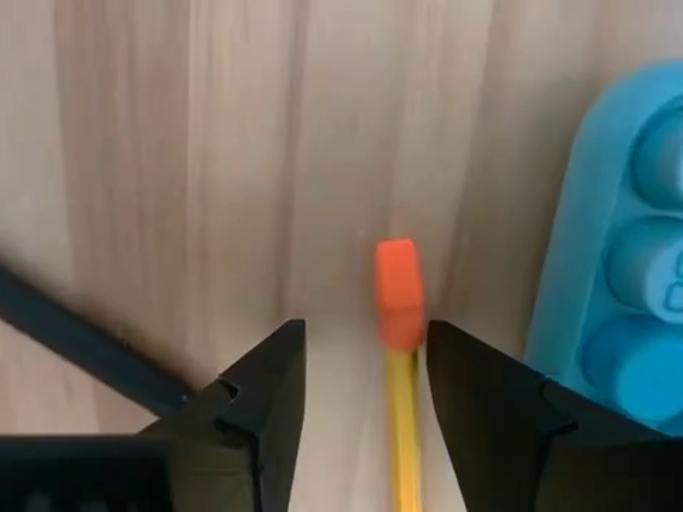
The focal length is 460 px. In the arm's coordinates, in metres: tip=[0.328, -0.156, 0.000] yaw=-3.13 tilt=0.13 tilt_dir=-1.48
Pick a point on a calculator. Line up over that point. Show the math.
Calculator: pixel (673, 242)
Going straight down, the gripper lands at: (369, 331)
Error right in the image: about 0.050 m
Error up in the image: about 0.028 m
Image right, in the arm's axes = (cos(yaw), sin(yaw)) = (cos(-3.13), sin(-3.13)) = (-1.000, -0.012)
Image up, in the arm's axes = (-sin(yaw), cos(yaw)) = (0.012, -1.000)
Move = error right * image right + error up * image up = 0.050 * (-1.000, -0.012) + 0.028 * (0.012, -1.000) = (-0.050, -0.029) m
Goal = tip + move = (0.328, -0.156) + (-0.050, -0.029) = (0.278, -0.185) m
Length of the move = sqrt((-0.050)^2 + (-0.029)^2) = 0.058 m
Lined up to begin with (within 0.02 m)? 0.058 >= 0.02, so no
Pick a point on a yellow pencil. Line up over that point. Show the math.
Yellow pencil: pixel (403, 413)
Going straight down, the gripper lands at: (369, 331)
Error right in the image: about 0.009 m
Error up in the image: about -0.021 m
Image right, in the arm's axes = (cos(yaw), sin(yaw)) = (cos(-3.13), sin(-3.13)) = (-1.000, -0.012)
Image up, in the arm's axes = (-sin(yaw), cos(yaw)) = (0.012, -1.000)
Move = error right * image right + error up * image up = 0.009 * (-1.000, -0.012) + (-0.021) * (0.012, -1.000) = (-0.009, 0.021) m
Goal = tip + move = (0.328, -0.156) + (-0.009, 0.021) = (0.319, -0.135) m
Length of the move = sqrt((-0.009)^2 + 0.021^2) = 0.023 m
Lined up to begin with (within 0.02 m)? 0.023 >= 0.02, so no
